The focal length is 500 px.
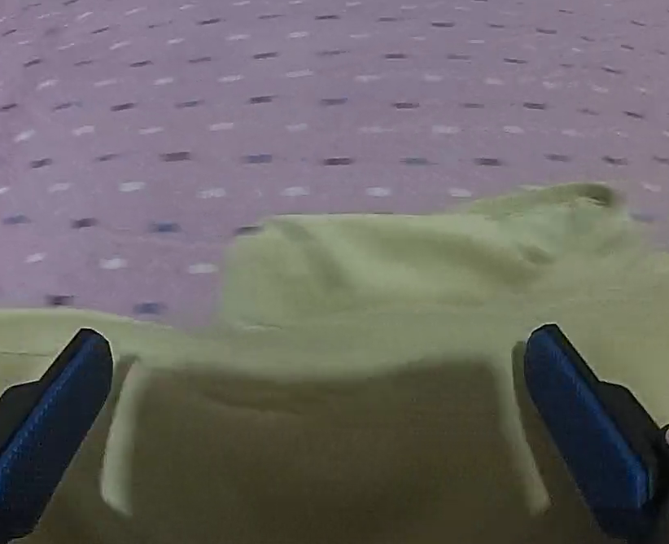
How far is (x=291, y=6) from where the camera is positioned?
1.298ft

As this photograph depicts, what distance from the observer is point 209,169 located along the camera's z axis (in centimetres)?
29.9

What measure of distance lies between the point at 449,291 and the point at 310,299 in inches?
2.43

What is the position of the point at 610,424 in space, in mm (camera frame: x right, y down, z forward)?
(49, 29, 77)

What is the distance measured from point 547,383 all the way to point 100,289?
0.229 meters

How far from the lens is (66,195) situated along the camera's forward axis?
0.281 metres

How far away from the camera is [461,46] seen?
379mm

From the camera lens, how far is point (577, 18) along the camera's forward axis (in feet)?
1.409

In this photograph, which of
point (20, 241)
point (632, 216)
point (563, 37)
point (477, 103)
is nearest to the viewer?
point (20, 241)

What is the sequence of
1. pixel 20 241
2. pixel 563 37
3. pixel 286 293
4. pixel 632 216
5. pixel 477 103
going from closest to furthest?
pixel 286 293, pixel 20 241, pixel 632 216, pixel 477 103, pixel 563 37

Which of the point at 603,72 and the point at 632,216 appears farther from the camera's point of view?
the point at 603,72

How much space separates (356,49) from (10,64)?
11.81 inches

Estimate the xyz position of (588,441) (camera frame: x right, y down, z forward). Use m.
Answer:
(0.047, 0.033, 0.083)

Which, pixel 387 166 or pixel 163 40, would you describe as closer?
pixel 387 166

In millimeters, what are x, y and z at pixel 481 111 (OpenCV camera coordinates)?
(107, -113, 341)

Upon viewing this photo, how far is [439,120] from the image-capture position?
33.3 centimetres

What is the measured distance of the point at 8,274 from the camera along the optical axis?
25.0cm

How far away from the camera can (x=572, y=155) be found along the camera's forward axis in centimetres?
32.4

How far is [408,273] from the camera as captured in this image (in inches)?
8.86

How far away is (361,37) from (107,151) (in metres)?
0.220

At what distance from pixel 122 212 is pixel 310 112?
0.466 feet

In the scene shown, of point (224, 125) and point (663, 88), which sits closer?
point (224, 125)

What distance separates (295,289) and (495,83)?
0.814 feet
